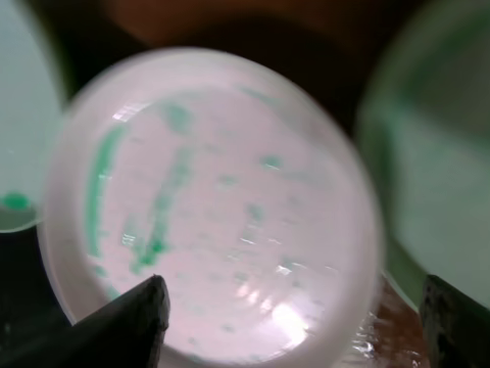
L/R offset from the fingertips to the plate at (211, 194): 4.1 cm left
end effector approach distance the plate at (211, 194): 8.3 cm
